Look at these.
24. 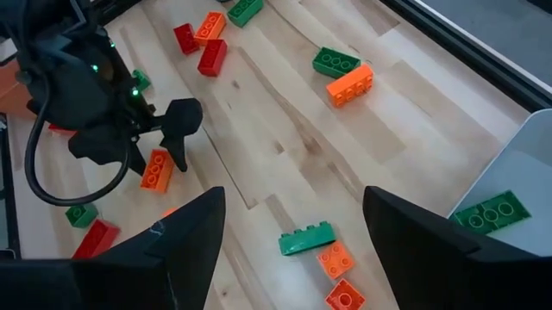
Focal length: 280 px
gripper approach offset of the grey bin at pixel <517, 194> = 17.7 centimetres
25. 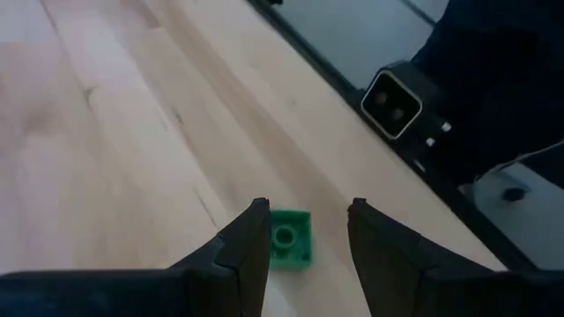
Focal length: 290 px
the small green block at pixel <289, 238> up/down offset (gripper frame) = Down: 4.6 centimetres
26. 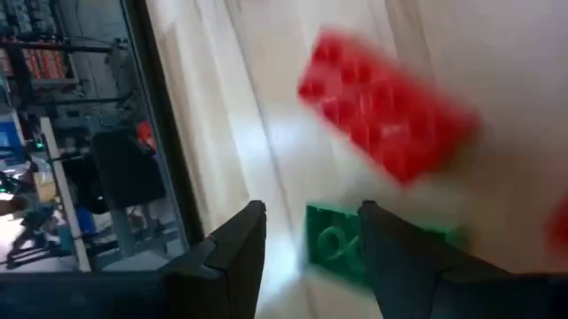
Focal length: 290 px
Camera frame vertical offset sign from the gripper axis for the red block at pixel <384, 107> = Up
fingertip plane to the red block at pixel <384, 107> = 0.9 centimetres
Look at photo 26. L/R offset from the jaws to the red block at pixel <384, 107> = Right: 2.6 centimetres
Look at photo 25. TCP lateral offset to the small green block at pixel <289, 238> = Left: 0.7 centimetres
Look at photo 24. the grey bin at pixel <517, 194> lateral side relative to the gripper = Right
